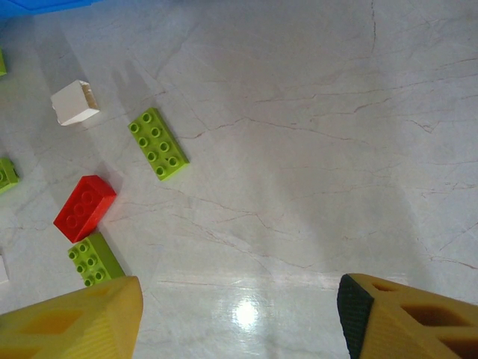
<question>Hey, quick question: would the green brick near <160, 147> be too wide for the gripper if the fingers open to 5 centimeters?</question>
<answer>No.</answer>
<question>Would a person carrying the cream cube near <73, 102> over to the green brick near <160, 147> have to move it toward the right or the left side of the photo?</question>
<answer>Right.</answer>
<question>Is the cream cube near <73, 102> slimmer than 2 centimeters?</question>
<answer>No.</answer>
